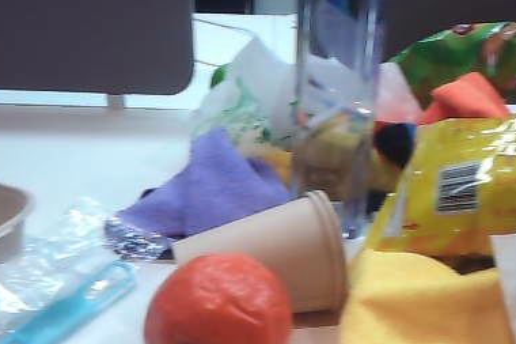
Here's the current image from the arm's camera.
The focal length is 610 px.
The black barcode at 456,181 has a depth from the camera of 16 inches.
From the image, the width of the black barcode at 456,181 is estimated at 1 inch.
